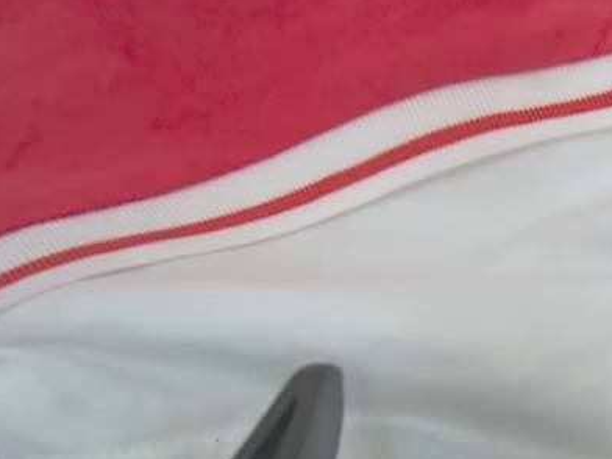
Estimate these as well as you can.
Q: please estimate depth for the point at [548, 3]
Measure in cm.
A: Looks like 16.2 cm.
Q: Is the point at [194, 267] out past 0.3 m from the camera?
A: No
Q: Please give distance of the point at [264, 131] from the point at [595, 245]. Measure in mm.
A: approx 71 mm
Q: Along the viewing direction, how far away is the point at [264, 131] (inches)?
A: I'd estimate 6.6 in.
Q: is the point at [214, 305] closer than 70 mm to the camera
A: No
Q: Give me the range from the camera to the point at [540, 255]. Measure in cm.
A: Its depth is about 14.4 cm.
